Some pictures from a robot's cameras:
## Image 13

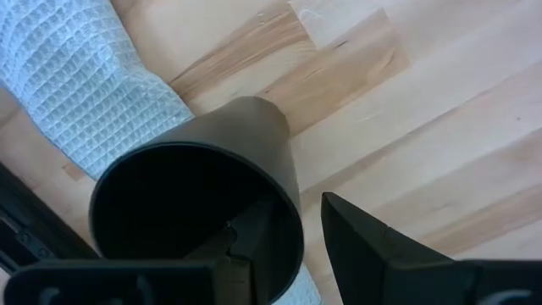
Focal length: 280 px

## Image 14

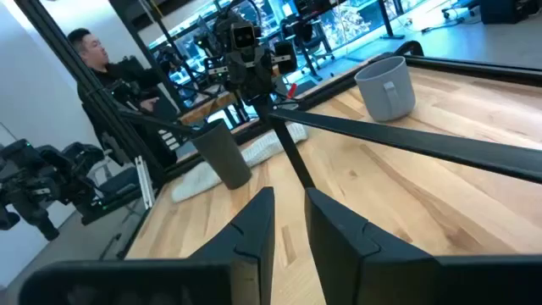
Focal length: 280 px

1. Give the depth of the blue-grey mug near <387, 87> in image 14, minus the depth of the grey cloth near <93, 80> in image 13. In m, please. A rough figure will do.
0.26
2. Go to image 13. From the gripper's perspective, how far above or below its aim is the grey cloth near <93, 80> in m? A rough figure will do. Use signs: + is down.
-0.04
